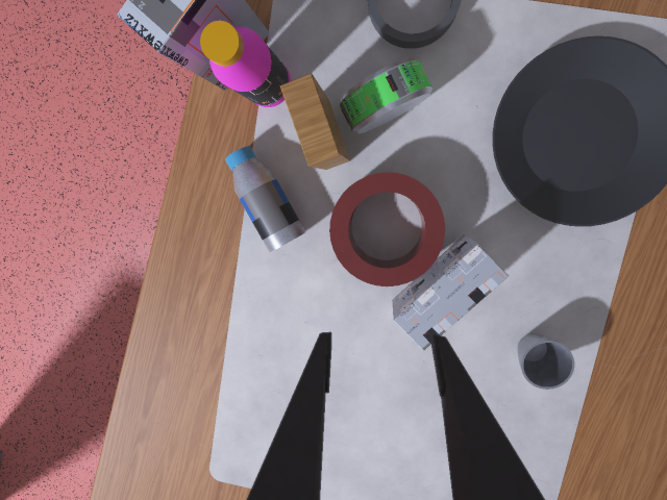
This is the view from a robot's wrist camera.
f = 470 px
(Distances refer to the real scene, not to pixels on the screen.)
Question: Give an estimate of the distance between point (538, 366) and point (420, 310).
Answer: 6.6 in.

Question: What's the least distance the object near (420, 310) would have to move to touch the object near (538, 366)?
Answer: 3.0 in.

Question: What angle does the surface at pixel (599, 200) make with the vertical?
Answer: 59 degrees.

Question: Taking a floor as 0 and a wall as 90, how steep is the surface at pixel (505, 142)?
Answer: 31 degrees.

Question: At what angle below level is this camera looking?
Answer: 80 degrees.

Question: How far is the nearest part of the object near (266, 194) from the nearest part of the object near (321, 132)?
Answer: 1.9 in.

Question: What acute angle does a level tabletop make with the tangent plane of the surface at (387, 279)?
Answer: 0 degrees.

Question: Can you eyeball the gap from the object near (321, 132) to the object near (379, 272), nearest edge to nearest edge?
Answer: 0.9 in.

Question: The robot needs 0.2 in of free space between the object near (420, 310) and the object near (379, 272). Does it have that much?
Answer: Yes.

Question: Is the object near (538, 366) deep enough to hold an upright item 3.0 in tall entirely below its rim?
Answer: No.

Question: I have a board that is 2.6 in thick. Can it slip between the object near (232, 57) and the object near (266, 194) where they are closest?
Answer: No.

